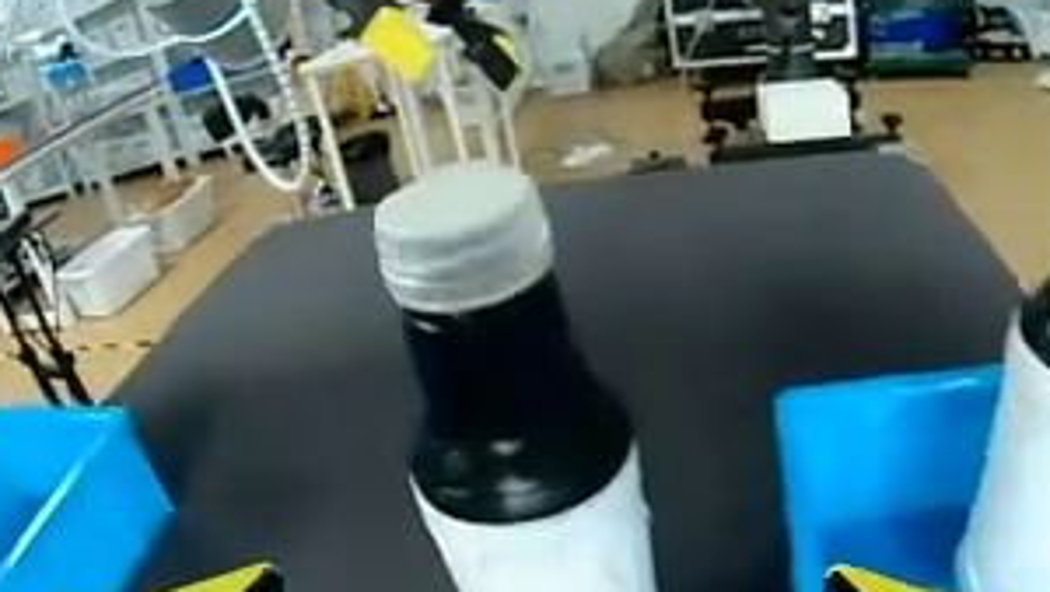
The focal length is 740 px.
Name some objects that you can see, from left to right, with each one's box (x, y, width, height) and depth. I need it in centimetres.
- white storage box: [60, 224, 101, 95]; 253.5 cm
- white storage box: [140, 175, 77, 81]; 297.6 cm
- white storage box: [532, 53, 63, 45]; 403.7 cm

